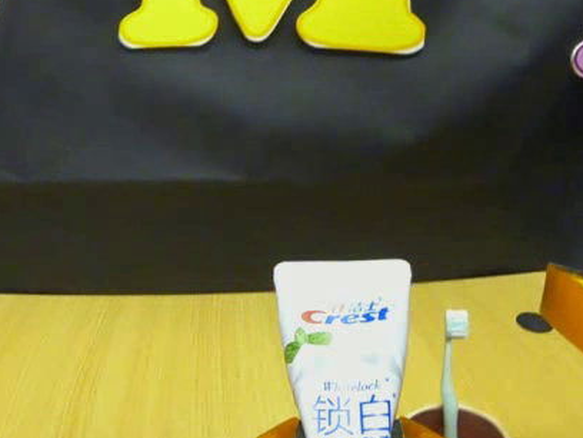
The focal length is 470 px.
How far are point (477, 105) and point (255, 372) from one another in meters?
0.481

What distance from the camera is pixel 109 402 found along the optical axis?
0.396 m

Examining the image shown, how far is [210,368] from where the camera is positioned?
478mm

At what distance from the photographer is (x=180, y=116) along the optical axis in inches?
21.53

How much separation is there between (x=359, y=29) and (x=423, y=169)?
0.234 meters

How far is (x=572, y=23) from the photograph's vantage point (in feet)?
1.705

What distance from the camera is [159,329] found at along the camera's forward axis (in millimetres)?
555

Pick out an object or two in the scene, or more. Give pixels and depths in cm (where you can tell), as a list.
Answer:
- white toothpaste tube (343, 331): 12.3 cm
- beige cup (472, 434)
- white toothbrush (450, 381)
- wooden desk (17, 402): 37.0 cm

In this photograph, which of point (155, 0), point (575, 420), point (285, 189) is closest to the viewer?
point (575, 420)

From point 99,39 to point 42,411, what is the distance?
479 millimetres

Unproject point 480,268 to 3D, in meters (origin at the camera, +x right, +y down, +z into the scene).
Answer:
(0.310, 0.092, 0.702)

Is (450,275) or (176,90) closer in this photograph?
(176,90)

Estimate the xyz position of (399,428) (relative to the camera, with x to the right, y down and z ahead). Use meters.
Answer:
(0.031, 0.073, 0.125)

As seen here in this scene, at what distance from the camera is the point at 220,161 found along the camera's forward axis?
1.890ft

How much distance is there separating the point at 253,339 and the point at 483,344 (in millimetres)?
285

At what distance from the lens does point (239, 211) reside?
0.613 meters

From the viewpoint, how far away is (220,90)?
539 mm

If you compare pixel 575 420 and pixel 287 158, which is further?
pixel 287 158
